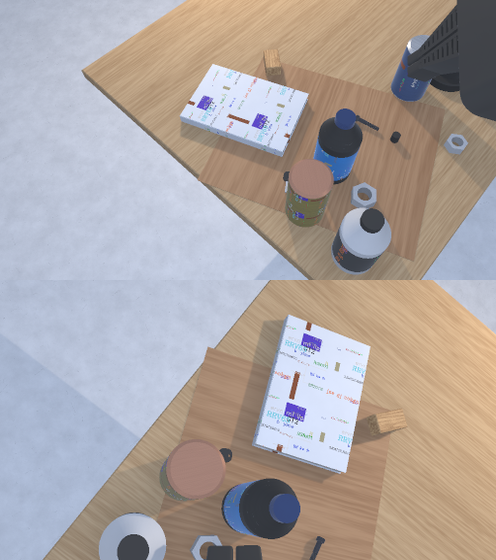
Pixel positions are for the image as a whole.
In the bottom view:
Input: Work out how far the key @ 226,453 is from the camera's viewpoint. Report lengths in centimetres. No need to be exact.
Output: Looks like 56 centimetres.
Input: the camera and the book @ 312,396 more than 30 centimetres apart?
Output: Yep.
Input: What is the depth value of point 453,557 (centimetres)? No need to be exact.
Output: 63 centimetres or so.
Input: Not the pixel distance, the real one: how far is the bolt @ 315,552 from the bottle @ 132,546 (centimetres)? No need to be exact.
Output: My estimate is 29 centimetres.
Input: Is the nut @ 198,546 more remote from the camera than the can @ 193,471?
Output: Yep.
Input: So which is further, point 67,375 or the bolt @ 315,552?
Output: Point 67,375.
